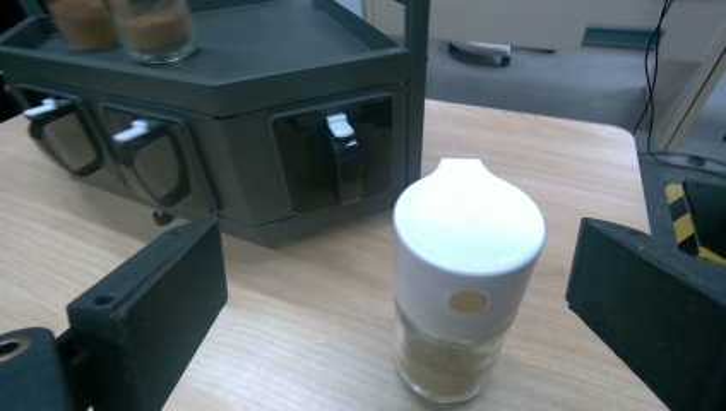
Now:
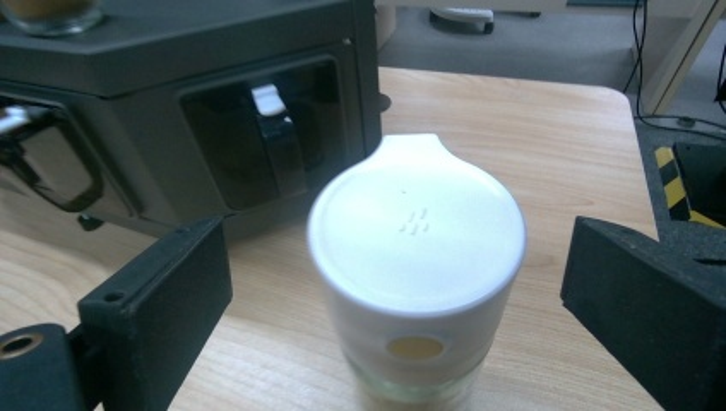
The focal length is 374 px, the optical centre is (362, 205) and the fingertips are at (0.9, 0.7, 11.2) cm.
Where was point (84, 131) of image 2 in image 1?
[193, 141]
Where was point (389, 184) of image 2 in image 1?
[449, 191]
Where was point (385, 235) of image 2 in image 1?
[449, 223]
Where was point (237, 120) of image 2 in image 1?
[312, 139]
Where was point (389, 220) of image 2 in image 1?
[451, 214]
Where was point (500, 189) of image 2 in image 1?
[529, 200]
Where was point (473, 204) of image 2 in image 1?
[509, 208]
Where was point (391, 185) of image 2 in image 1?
[451, 192]
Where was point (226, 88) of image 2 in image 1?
[309, 114]
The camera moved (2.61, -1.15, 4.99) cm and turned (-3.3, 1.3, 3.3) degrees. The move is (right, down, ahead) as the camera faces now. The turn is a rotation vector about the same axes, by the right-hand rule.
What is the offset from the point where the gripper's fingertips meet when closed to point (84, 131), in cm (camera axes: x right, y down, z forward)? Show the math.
Same point in image 1: (193, 141)
Lens distortion: small
Without the rotation = (193, 141) rotated by (3.3, -1.3, -3.3) degrees = (177, 128)
Disparity in x = 177 - 84 = 93 px
Pixels from centre = 177 - 362 = -185 px
Depth = (focal length · move right - pixels from centre · move ahead) / disparity = (374 · 2.61 - (-185) · 4.99) / 93 = (976.14 - (-923.15)) / 93 = 1899.29 / 93 = 20.4 cm
Right of the camera ≈ -15.3 cm
Down from the camera ≈ -4.1 cm
Offset = (right, down, depth) - fingertips = (-15.3, -4.1, 20.4) - (0.9, 0.7, 11.2) = (-16.2, -4.8, 9.2) cm
Would closing now pinch that exact spot? no
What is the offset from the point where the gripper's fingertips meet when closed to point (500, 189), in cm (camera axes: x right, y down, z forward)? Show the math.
Same point in image 1: (529, 200)
Lens distortion: small, but the shift is too small to rely on once the turn is undone
Depth ≈ 12.7 cm
Right of the camera = (x - centre x) · depth / focal length = (500 - 362) · 12.7 / 374 = 4.7 cm
Down from the camera = (y - centre y) · depth / focal length = (189 - 205) · 12.7 / 374 = -0.5 cm
Offset = (right, down, depth) - fingertips = (4.7, -0.5, 12.7) - (0.9, 0.7, 11.2) = (3.8, -1.2, 1.5) cm
Would closing now pinch that exact spot? no
